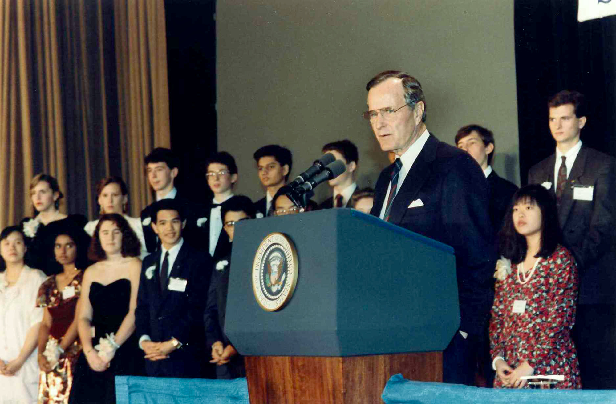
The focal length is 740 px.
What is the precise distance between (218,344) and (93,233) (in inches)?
51.9

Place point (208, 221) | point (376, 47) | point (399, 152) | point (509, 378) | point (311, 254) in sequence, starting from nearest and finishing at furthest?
point (311, 254) → point (399, 152) → point (509, 378) → point (208, 221) → point (376, 47)

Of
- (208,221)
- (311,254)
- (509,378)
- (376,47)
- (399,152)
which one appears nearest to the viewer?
(311,254)

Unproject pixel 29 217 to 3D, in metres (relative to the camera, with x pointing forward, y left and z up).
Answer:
(5.55, 2.09, -0.12)

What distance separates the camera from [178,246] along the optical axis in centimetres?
454

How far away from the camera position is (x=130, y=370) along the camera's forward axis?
15.1ft

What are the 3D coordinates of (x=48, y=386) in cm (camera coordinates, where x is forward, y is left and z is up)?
(483, 169, -121)

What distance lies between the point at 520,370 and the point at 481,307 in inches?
62.1

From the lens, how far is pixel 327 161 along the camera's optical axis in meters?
1.82

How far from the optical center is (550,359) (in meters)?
3.35

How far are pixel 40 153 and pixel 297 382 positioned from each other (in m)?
5.93

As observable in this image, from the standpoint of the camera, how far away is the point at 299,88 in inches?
254

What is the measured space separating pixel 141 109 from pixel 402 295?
5833mm

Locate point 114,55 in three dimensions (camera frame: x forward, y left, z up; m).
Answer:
(7.14, 1.87, 1.42)

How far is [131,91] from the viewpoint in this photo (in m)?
7.00

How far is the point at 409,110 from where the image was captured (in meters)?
2.14

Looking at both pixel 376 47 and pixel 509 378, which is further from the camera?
pixel 376 47

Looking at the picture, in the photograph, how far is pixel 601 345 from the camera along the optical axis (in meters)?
3.60

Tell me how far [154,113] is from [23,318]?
247cm

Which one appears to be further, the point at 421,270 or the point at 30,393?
the point at 30,393

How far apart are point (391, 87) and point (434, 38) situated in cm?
343

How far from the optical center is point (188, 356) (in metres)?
4.28

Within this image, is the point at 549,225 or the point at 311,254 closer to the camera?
the point at 311,254
